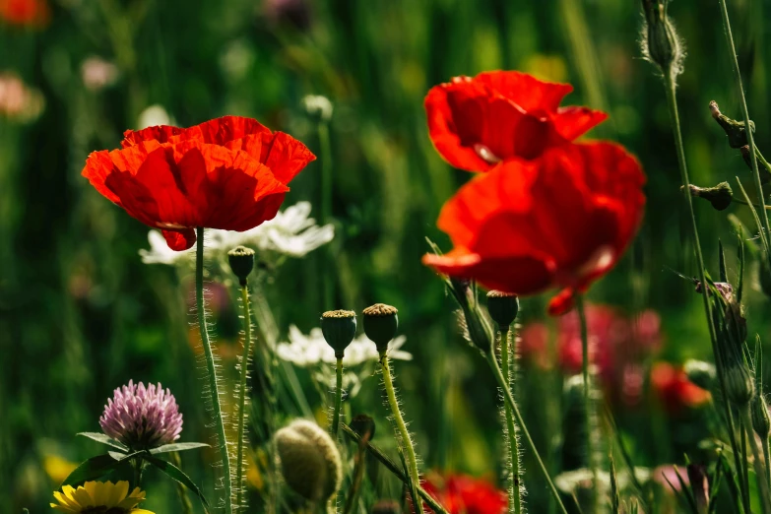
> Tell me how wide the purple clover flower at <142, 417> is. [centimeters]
2.4 centimeters
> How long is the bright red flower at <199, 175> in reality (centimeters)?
6.9 centimeters
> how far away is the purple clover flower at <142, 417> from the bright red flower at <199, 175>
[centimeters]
7.8 centimeters
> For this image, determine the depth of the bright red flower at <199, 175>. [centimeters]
46.8 centimeters
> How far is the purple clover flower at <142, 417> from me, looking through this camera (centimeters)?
48.7 centimeters
